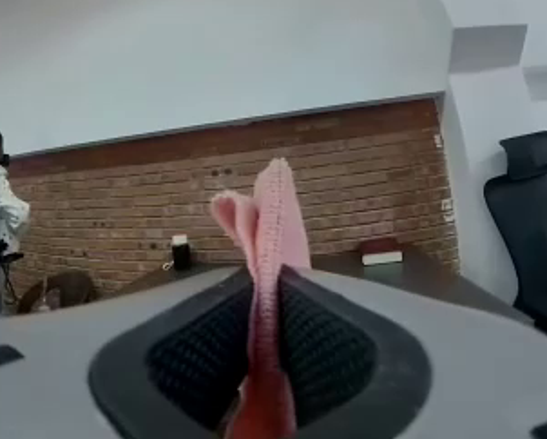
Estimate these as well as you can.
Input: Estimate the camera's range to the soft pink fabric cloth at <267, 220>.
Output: ~11.7 centimetres
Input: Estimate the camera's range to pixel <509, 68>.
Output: ~88.1 centimetres
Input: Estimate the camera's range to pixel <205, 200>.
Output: ~136.4 centimetres
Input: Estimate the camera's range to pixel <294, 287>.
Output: ~10.2 centimetres
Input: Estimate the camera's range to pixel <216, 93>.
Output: ~114.2 centimetres
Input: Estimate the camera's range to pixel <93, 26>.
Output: ~117.8 centimetres
